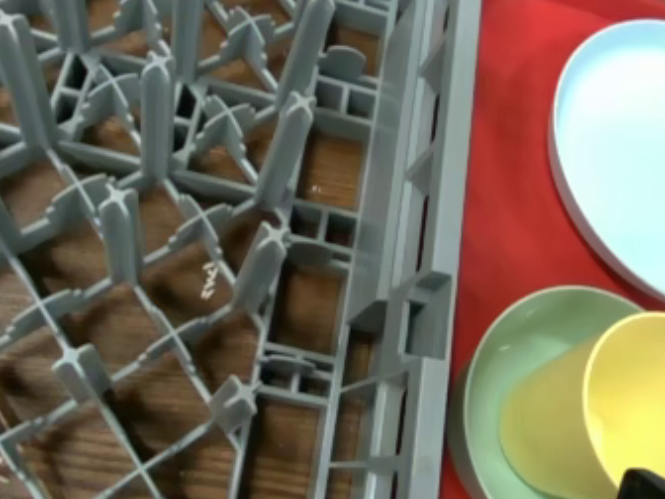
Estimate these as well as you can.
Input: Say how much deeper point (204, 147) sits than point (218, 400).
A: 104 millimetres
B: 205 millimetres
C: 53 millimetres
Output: C
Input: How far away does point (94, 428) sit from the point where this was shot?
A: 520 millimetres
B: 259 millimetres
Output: B
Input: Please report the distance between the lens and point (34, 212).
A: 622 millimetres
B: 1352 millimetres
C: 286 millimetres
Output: C
